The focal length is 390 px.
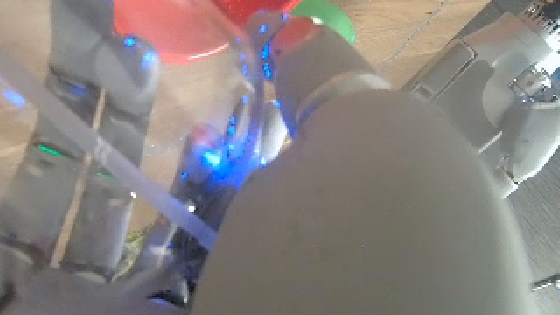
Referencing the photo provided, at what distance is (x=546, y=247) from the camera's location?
6.768 feet

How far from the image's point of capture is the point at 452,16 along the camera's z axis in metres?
0.786

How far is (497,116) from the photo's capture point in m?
0.486

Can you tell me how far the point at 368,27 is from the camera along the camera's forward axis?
0.585 meters

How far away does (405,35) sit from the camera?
71.2 cm

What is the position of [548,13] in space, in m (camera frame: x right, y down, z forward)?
(0.249, -0.122, 0.435)

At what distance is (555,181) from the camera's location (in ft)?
6.584

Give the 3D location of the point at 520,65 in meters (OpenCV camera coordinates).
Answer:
(0.244, -0.084, 0.465)

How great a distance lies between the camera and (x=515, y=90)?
476 mm

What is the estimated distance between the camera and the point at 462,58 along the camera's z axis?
483 mm

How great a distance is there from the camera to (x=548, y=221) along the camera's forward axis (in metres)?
2.046
